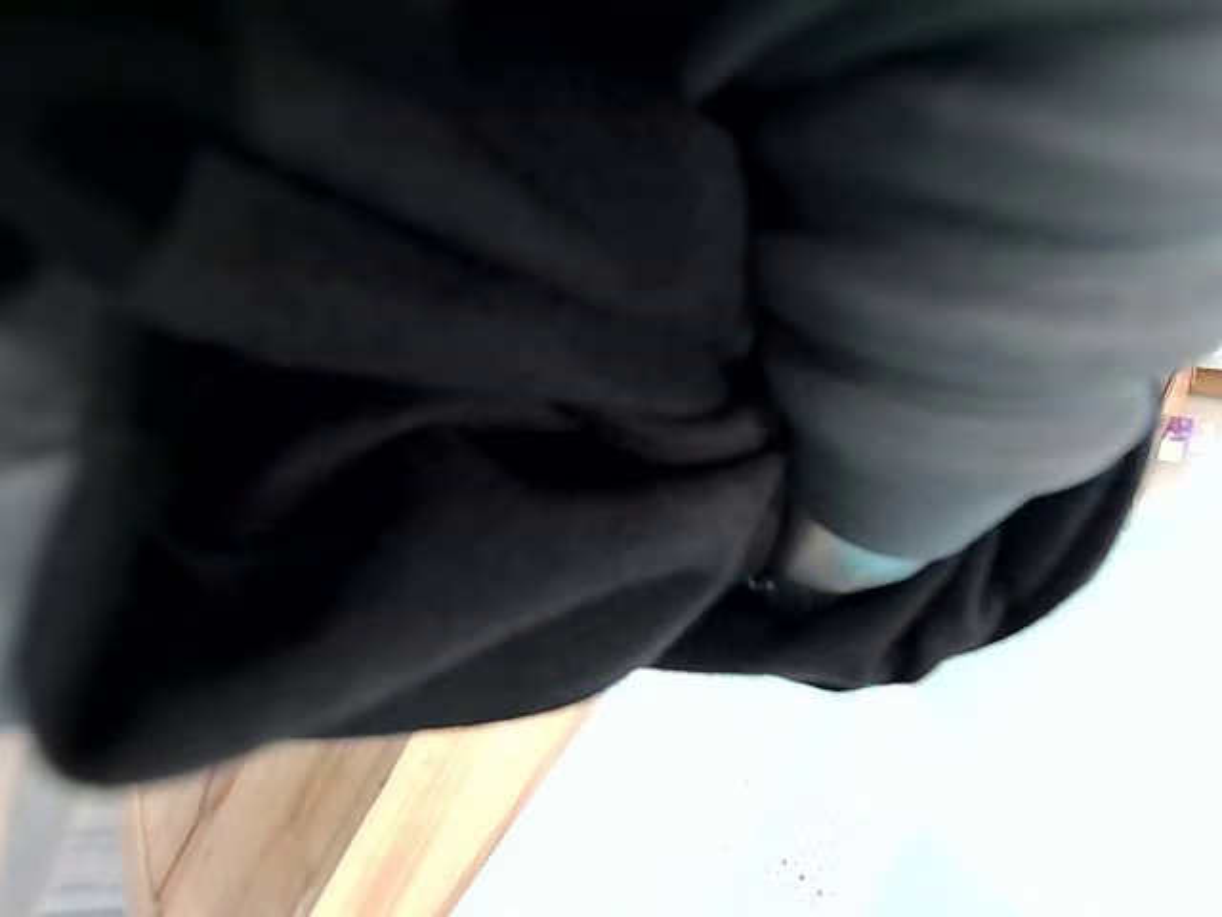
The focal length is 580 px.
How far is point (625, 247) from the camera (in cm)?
6.1
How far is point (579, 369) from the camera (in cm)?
6.4
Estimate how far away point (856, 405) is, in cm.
7.1
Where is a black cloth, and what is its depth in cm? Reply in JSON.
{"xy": [396, 447], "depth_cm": 6.5}
